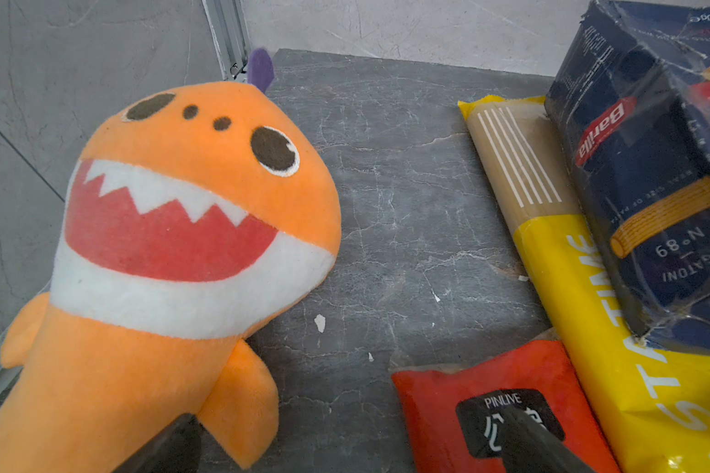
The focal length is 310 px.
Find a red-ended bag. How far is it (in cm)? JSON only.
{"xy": [453, 404], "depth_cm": 12.9}
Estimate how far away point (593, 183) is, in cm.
17.1
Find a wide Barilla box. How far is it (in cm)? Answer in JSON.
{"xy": [669, 96], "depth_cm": 13.1}
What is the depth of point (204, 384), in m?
0.119
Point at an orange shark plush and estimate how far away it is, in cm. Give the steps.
Location: (200, 238)
Edges: (49, 293), (272, 438)
Span in pixels = √((272 - 49)² + (438 - 293)²) = 266 px
Actual span ≈ 9.6 cm
Depth = focal length × actual span / span in pixels = 310 × 9.6 / 266 = 11.2 cm
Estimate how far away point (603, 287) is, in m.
0.153
